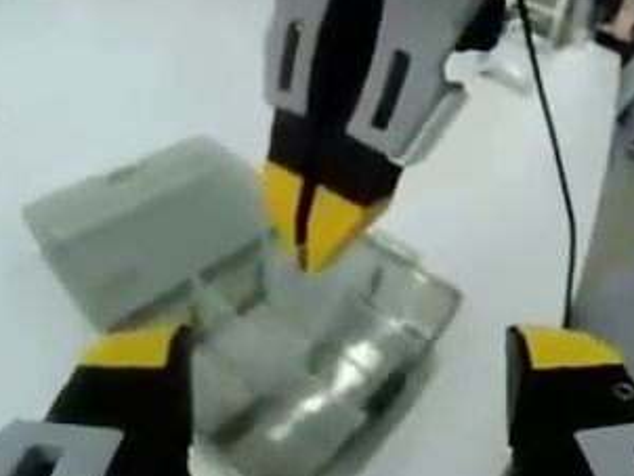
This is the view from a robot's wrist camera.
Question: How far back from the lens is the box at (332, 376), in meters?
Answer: 0.26 m

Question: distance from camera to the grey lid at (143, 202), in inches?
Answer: 12 in

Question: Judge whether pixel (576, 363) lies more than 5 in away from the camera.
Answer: no

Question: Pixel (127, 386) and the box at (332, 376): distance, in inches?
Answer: 7 in

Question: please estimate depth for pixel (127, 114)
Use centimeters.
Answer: 43 cm

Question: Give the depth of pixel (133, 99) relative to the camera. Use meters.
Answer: 0.46 m

